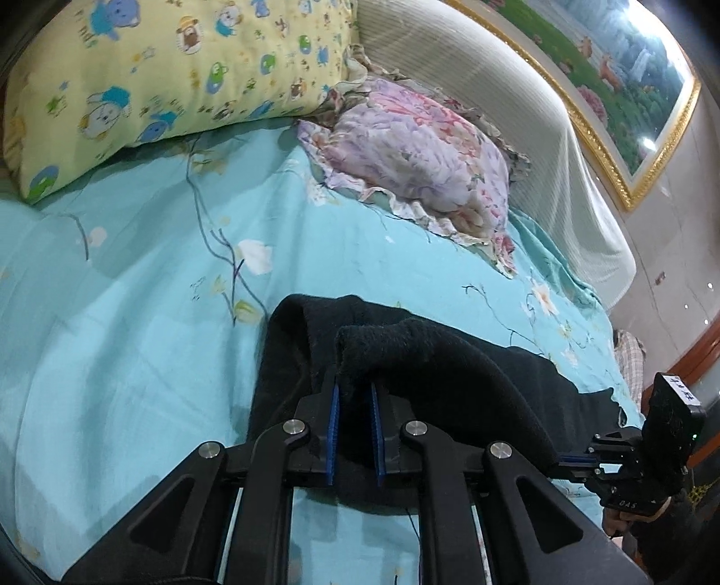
[request] If you measured from the camera, would point 225,395 or the pink flowered pillow seen at 419,149 be closer?
A: point 225,395 B: the pink flowered pillow seen at 419,149
[reply] A
[request] Work out how far point 454,97 is from the camera's viewpoint.
A: 0.39 m B: 0.25 m C: 0.16 m D: 0.62 m
[reply] A
[request] Which of point 468,172 and point 258,321 is at the front, depth-wise?
A: point 258,321 B: point 468,172
[reply] A
[request] Report the point-to-point distance between the pink flowered pillow seen at 419,149 and the white cover seen at 518,104.
A: 0.30 m B: 0.16 m
[reply] A
[request] Depth difference? the white cover seen at 518,104 vs. the pants seen at 428,360.
A: 0.05 m B: 0.55 m C: 0.12 m D: 0.26 m
[reply] D
[request] Point 442,504 is how far from the camera?
A: 0.03 m B: 0.05 m
[reply] B
[request] Okay, point 284,400 versus point 266,186: which one's closer to the camera?
A: point 266,186 B: point 284,400
[reply] B
